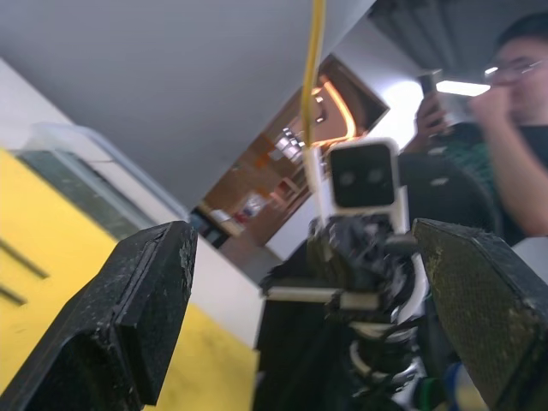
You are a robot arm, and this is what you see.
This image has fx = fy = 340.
How far away does the point at (353, 369) sit from the point where this was shot? No need to be exact. Say it as you would aloud. thirty-one centimetres
How far into the scene is the point at (461, 241), counting from the camera? No need to be exact. Say it as you would aloud. eight centimetres
For the point at (6, 247) and the point at (91, 180), which is farther from the camera? the point at (91, 180)
which one closer to camera, the point at (514, 286) or the point at (45, 141)? the point at (514, 286)
If you measured straight from the point at (514, 286) to the point at (360, 140) with a ruler, what would you get? No need to be exact. Say it as you would aloud. seventeen centimetres
Estimate the distance from the camera to the point at (360, 140). No need to be exact. Say it as you would aloud. twenty-two centimetres
How far is the point at (45, 141) away from the point at (91, 180)? No need to be exact. Say it as you would aloud. seven centimetres
